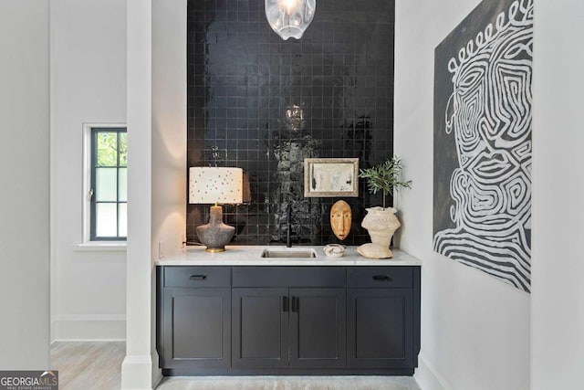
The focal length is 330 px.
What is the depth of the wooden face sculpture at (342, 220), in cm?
301.6
